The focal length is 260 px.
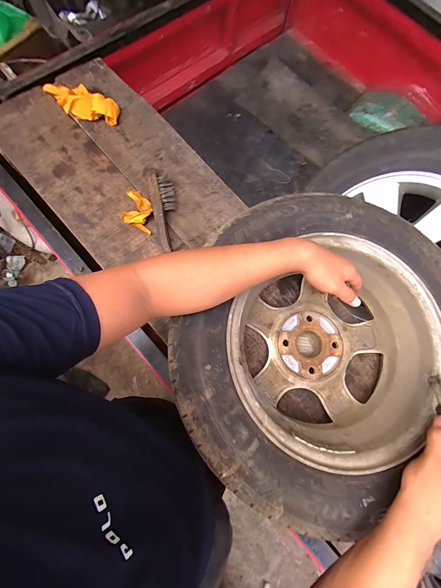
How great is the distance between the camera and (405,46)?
0.983 metres

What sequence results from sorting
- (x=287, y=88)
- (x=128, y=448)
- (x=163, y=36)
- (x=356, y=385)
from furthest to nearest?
(x=287, y=88) > (x=163, y=36) > (x=356, y=385) > (x=128, y=448)

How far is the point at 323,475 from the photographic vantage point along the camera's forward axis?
347mm

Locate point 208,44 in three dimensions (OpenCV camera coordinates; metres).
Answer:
(-0.045, -0.957, 0.988)

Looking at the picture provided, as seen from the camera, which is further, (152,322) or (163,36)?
(163,36)

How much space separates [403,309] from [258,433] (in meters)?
0.337

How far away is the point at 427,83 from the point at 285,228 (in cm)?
112.4

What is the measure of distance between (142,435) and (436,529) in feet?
1.080

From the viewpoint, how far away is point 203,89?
1.047 metres

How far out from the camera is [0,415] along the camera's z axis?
178 mm

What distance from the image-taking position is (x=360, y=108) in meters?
1.049

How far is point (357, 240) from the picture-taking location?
44.2cm

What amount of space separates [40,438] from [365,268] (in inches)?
19.87

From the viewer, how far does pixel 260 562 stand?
108.0 cm

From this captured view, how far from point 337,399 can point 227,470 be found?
26.9 cm

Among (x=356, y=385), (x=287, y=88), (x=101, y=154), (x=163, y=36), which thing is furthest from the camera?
(x=287, y=88)

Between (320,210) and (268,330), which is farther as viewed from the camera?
(268,330)

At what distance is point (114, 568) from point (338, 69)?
65.23 inches

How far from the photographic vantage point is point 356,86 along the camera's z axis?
44.34 inches

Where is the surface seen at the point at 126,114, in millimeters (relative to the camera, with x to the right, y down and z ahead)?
(-226, -430, 618)

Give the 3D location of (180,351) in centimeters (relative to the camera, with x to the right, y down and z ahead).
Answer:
(-5.6, 8.2, 36.6)

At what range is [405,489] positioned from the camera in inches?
11.70

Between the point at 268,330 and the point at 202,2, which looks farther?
the point at 202,2
